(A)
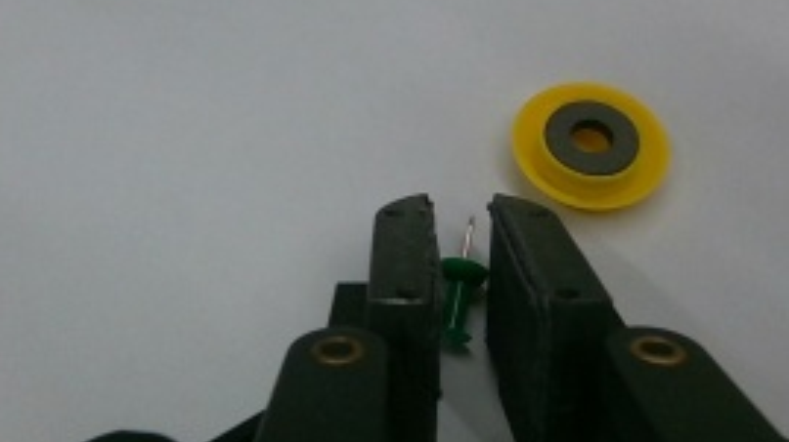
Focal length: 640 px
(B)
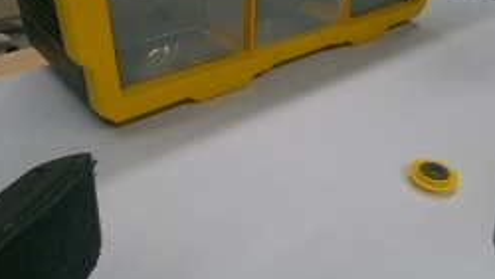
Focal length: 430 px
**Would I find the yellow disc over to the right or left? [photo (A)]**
right

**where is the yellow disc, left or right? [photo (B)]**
right

